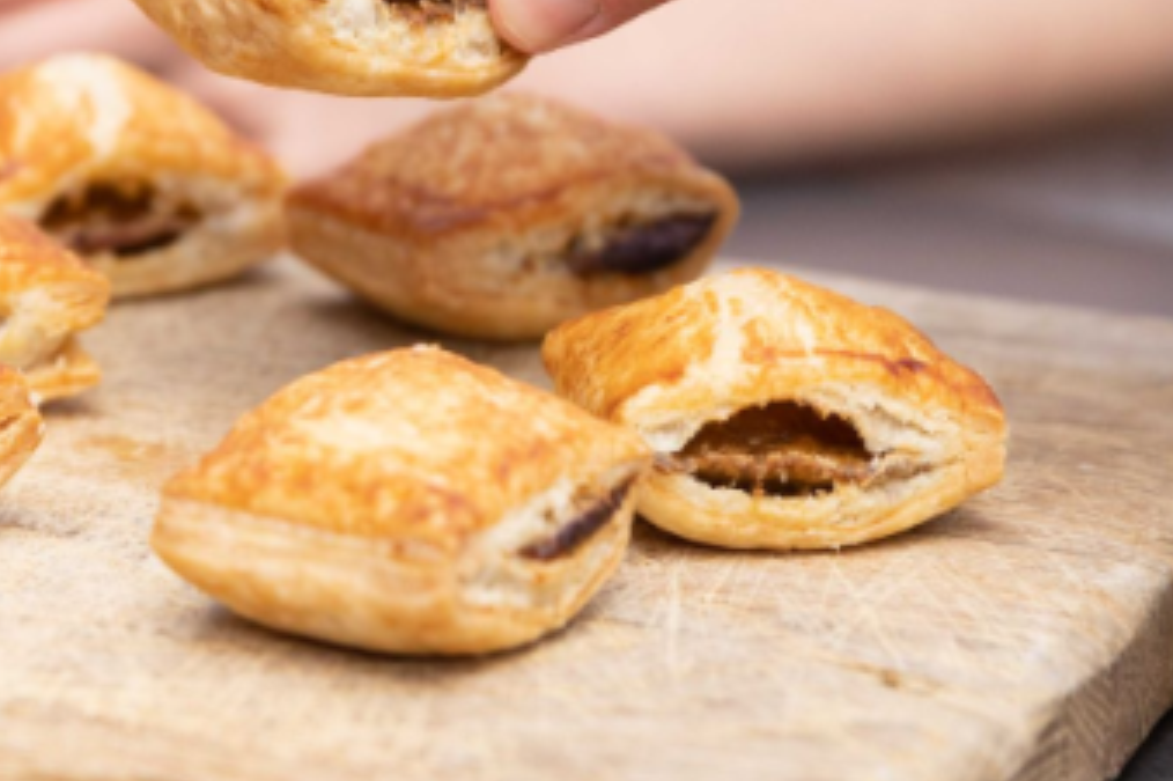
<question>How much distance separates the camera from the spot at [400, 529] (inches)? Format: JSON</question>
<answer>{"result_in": 19.0}</answer>
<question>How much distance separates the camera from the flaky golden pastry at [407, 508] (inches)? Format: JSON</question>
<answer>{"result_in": 19.1}</answer>
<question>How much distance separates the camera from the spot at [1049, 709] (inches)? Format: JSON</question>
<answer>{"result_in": 19.1}</answer>
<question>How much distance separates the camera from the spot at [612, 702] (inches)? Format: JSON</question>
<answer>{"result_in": 19.1}</answer>
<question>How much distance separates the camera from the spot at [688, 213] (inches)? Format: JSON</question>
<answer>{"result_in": 25.7}</answer>
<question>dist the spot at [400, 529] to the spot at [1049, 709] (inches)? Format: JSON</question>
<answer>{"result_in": 3.6}</answer>
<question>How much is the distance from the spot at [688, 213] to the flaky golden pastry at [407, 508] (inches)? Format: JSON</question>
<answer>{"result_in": 7.1}</answer>
